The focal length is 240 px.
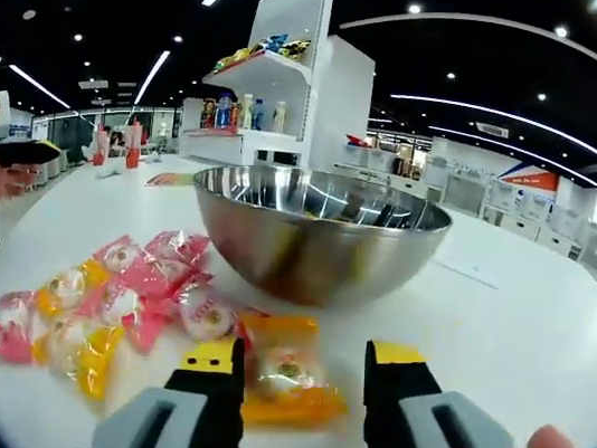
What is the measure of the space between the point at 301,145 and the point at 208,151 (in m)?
0.48

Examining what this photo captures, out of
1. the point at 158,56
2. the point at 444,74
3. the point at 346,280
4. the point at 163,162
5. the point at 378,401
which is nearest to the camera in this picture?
the point at 378,401

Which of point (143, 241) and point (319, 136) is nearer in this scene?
point (143, 241)

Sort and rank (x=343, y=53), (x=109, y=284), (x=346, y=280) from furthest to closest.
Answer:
(x=343, y=53) → (x=109, y=284) → (x=346, y=280)

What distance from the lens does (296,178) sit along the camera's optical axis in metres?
0.25

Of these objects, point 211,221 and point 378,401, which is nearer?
point 378,401

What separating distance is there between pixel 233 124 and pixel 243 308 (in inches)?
45.08

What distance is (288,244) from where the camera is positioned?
0.10 m

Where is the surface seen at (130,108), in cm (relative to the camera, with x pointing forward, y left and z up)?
(522.8, 518.3, 355.9)

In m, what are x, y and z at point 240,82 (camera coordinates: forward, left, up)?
(1.162, 0.337, 0.825)

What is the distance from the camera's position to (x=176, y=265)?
164 mm

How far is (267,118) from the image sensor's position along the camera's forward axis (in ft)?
3.84

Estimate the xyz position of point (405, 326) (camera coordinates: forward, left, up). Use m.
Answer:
(0.160, -0.084, -0.081)

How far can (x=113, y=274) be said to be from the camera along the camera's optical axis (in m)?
0.14

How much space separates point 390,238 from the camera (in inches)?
3.64

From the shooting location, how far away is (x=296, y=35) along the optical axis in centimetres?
101.0

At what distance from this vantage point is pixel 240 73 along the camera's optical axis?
3.397 ft

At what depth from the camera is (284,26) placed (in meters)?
1.06

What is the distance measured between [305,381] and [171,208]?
359 mm

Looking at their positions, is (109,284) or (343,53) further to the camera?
(343,53)

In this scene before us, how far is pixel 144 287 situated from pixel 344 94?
3.27 meters

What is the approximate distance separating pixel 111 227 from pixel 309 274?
0.30 meters

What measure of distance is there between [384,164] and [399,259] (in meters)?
2.49
